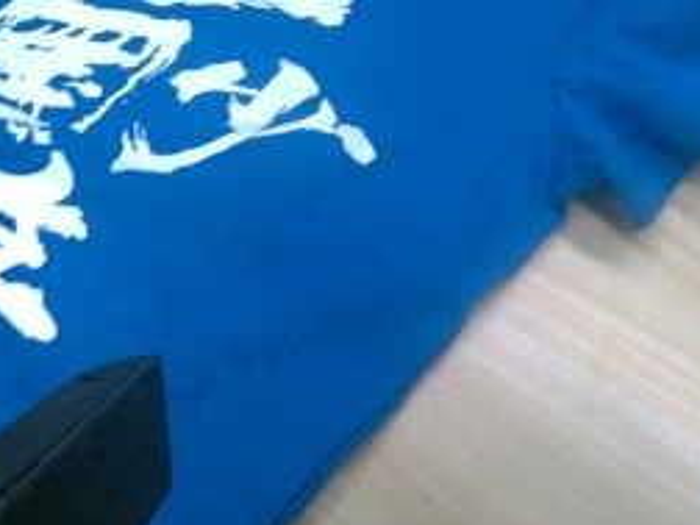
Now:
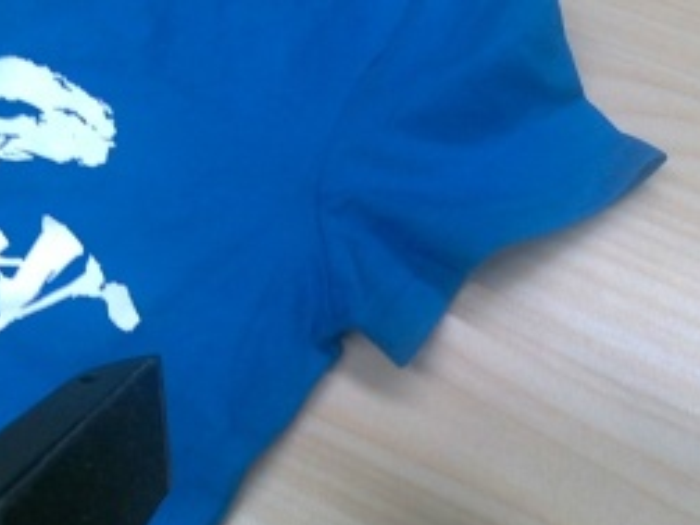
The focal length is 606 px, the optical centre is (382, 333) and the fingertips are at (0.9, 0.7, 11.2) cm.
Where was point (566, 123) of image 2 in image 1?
out of view
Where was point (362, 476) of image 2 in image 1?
[586, 329]
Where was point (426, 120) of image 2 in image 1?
[653, 35]
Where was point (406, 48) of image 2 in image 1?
out of view
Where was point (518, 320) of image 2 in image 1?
out of view
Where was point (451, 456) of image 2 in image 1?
[671, 325]
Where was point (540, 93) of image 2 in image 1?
out of view
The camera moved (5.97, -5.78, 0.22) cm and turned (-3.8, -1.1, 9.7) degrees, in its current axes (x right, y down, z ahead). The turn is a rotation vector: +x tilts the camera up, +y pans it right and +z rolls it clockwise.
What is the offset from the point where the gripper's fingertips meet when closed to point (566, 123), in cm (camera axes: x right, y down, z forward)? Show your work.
Same point in image 1: out of view, so can't triangulate
Depth by eye ≈ 18.6 cm
Right of the camera = (x - centre x) · depth / focal length = (566 - 382) · 18.6 / 606 = 5.6 cm
Down from the camera = (y - centre y) · depth / focal length = (123 - 333) · 18.6 / 606 = -6.4 cm
From the fingertips = (right, down, depth) - fingertips = (5.6, -6.4, 18.6) - (0.9, 0.7, 11.2) = (4.7, -7.1, 7.4) cm
Is that point where the fingertips would close? no
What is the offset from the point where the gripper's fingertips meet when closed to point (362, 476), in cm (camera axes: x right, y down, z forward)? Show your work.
Same point in image 1: (586, 329)
Lens distortion: small
Corrected for the turn = (586, 329) rotated by (3.8, 1.1, -9.7) degrees = (593, 253)
Shift in x = 593 - 362 = 231 px
Pixels from centre = 593 - 382 = 211 px
Depth = (focal length · move right - pixels from centre · move ahead) / shift = (606 · 5.97 - 211 · 0.22) / 231 = (3617.82 - 46.42) / 231 = 3571.4 / 231 = 15.5 cm
Right of the camera = (x - centre x) · depth / focal length = (362 - 382) · 15.5 / 606 = -0.5 cm
Down from the camera = (y - centre y) · depth / focal length = (476 - 333) · 15.5 / 606 = 3.7 cm
From the fingertips = (right, down, depth) - fingertips = (-0.5, 3.7, 15.5) - (0.9, 0.7, 11.2) = (-1.4, 3.0, 4.3) cm
Is that point where the fingertips would close? no
